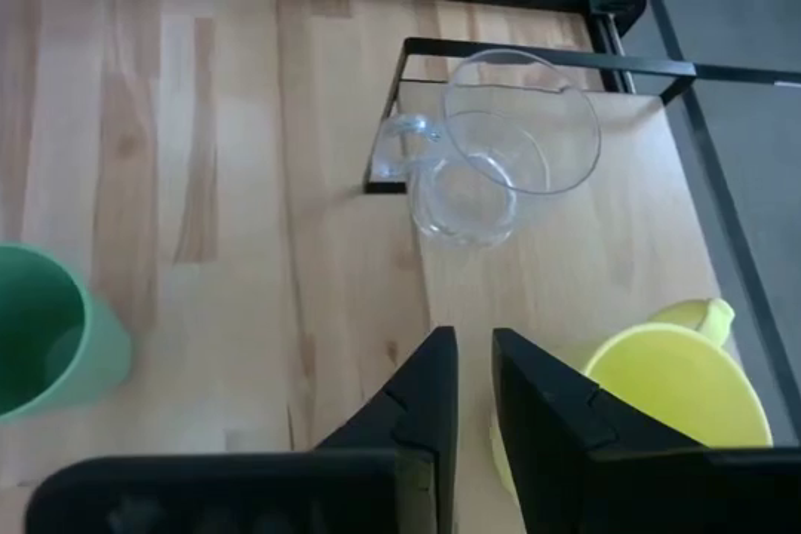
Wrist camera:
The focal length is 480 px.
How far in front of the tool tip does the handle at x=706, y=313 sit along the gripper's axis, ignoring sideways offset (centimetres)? The handle at x=706, y=313: 8.5 centimetres.
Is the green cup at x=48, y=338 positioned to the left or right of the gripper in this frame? Hmm, left.
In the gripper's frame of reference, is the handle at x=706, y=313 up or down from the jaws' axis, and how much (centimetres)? It's 3.4 centimetres down in the gripper's frame.
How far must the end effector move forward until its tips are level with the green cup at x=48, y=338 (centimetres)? Approximately 18.8 centimetres.
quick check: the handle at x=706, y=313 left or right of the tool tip Looks like right.
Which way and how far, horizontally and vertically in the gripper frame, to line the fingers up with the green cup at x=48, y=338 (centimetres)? It's 27.5 centimetres left and 10.5 centimetres down.
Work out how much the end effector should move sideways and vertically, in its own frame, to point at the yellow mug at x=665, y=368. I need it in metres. You'd move 0.080 metres right and 0.051 metres down.
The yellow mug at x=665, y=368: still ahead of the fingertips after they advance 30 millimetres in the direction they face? Yes
